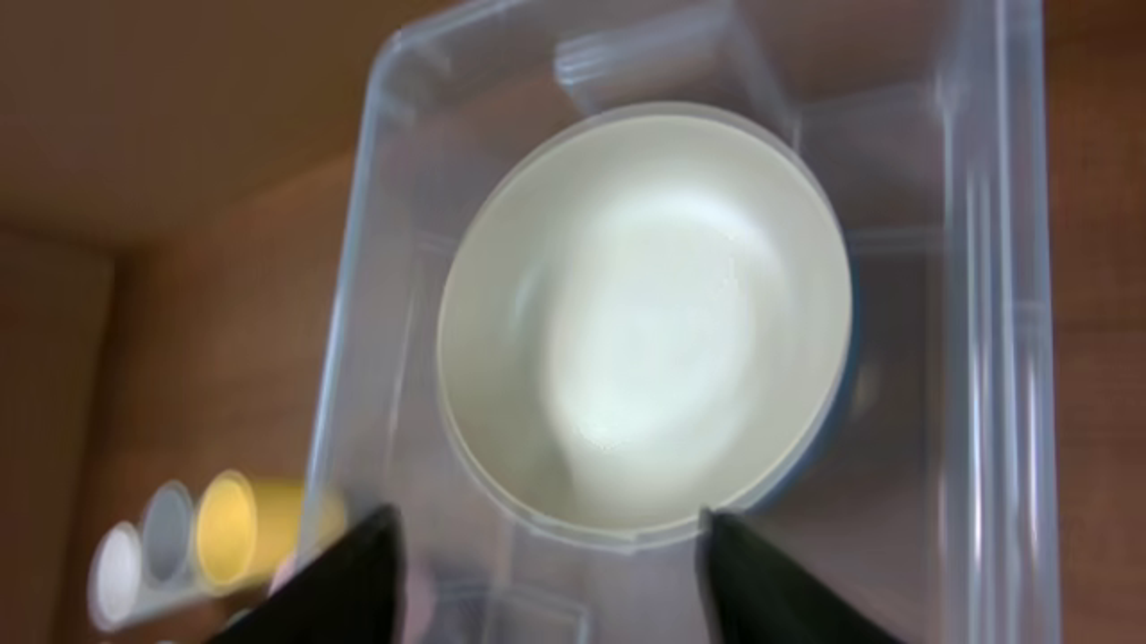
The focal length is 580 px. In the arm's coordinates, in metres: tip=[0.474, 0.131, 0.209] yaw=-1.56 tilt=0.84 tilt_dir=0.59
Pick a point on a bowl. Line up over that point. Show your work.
Bowl: pixel (647, 312)
Spot straight below the gripper: (809, 488)
Error right in the picture ≈ -0.067 m
Error up in the picture ≈ 0.089 m
Picture right, in the arm's axes = (cos(yaw), sin(yaw)) = (cos(-1.56), sin(-1.56)) = (0.011, -1.000)
Picture up, in the arm's axes = (-sin(yaw), cos(yaw)) = (1.000, 0.011)
Move = error right · picture right + error up · picture up = -0.067 · (0.011, -1.000) + 0.089 · (1.000, 0.011) = (0.088, 0.068) m
New position = tip + move = (0.474, 0.131) + (0.088, 0.068) = (0.562, 0.199) m
Length of the move = √(0.088² + 0.068²) = 0.111 m
Lined up before moving (within 0.02 m)? 0.111 ≥ 0.02, so no
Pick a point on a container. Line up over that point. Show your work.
Container: pixel (892, 83)
Spot straight below the gripper: (809, 488)
Error right in the picture ≈ 0.058 m
Error up in the picture ≈ 0.200 m
Picture right, in the arm's axes = (cos(yaw), sin(yaw)) = (cos(-1.56), sin(-1.56)) = (0.011, -1.000)
Picture up, in the arm's axes = (-sin(yaw), cos(yaw)) = (1.000, 0.011)
Move = error right · picture right + error up · picture up = 0.058 · (0.011, -1.000) + 0.200 · (1.000, 0.011) = (0.201, -0.056) m
New position = tip + move = (0.474, 0.131) + (0.201, -0.056) = (0.675, 0.075) m
Length of the move = √(0.201² + (-0.056)²) = 0.209 m
Lined up before moving (within 0.02 m)? 0.209 ≥ 0.02, so no
